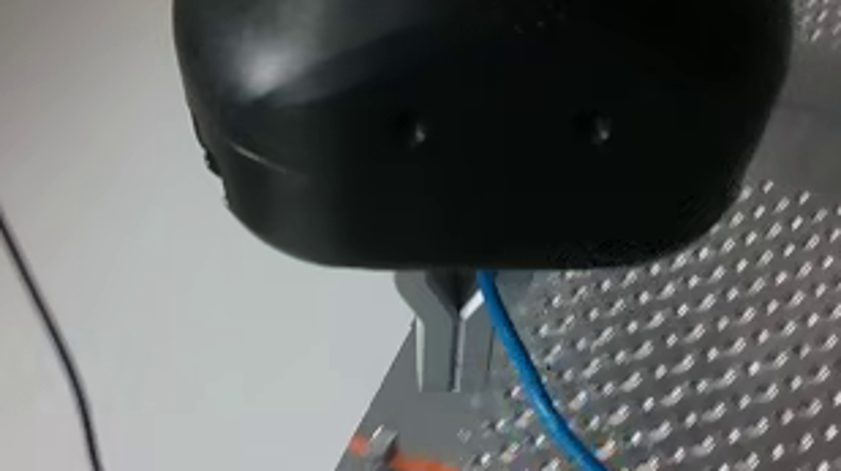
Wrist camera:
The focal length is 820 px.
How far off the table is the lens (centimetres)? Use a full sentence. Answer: The lens's height over the table is 36.6 cm.
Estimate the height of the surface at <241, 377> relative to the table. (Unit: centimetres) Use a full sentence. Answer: The surface at <241, 377> is 0.0 cm above the table.
